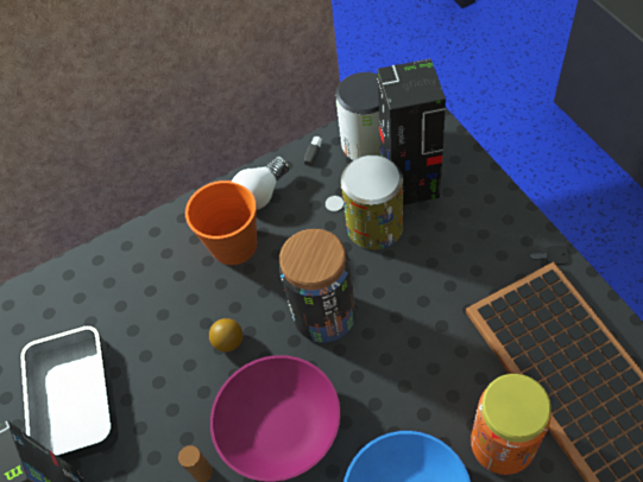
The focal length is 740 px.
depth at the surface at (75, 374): 906 millimeters
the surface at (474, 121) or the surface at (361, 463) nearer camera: The surface at (361, 463)
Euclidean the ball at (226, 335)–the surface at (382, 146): 318 millimeters
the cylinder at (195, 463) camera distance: 772 millimeters
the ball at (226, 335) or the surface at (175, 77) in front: The ball at (226, 335)
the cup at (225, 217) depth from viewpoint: 983 millimeters
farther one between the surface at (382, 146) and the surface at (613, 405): The surface at (382, 146)
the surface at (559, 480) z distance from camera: 781 millimeters
